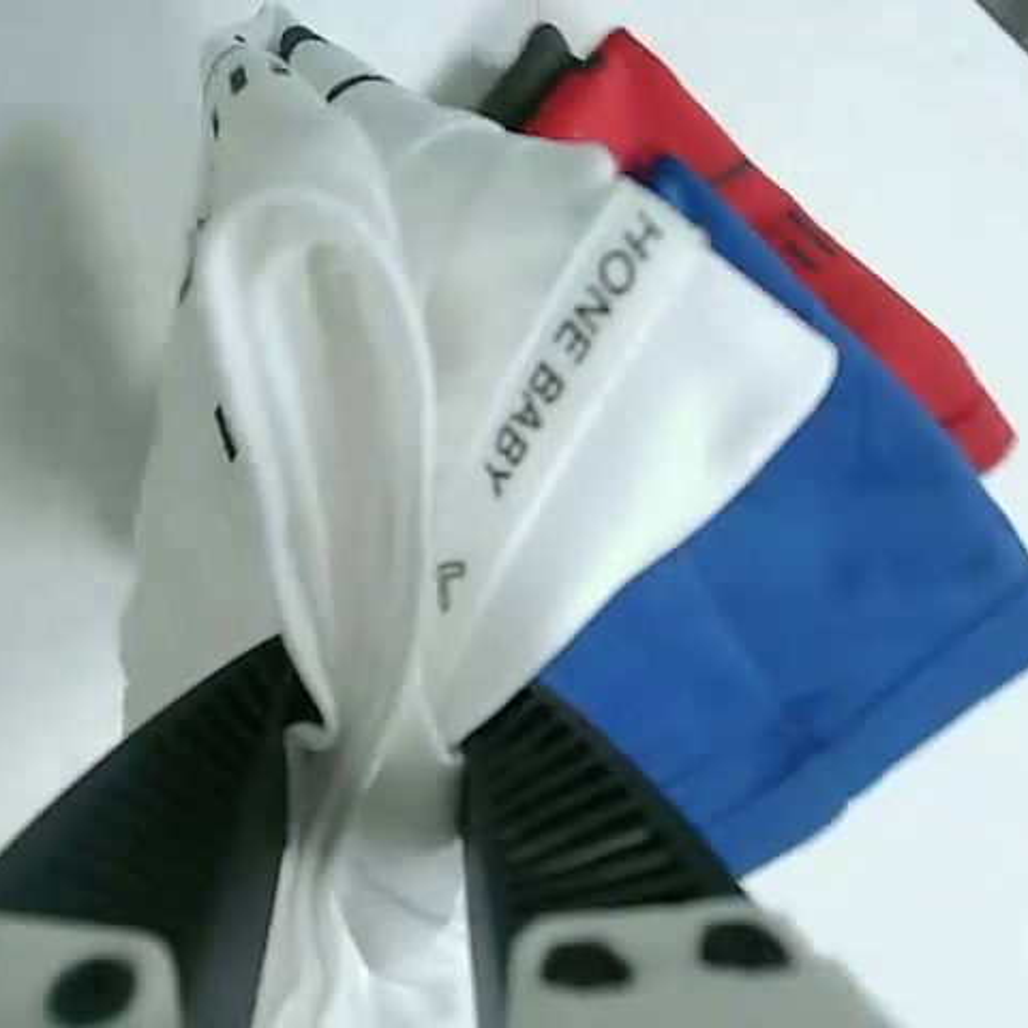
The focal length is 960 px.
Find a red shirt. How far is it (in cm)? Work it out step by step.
Location: (752, 210)
Opposite edges: (565, 73), (984, 386)
Span in the image = sqrt((984 - 565)^2 + (386 - 73)^2) = 523 px
Physical span: about 15.6 cm
Depth = focal length * physical span / span in the image = 960 * 15.6 / 523 = 28.6 cm
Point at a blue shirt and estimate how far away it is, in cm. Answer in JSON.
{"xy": [810, 624], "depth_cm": 28.1}
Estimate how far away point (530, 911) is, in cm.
8.5
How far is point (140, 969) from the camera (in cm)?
7.3
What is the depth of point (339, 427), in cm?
11.7
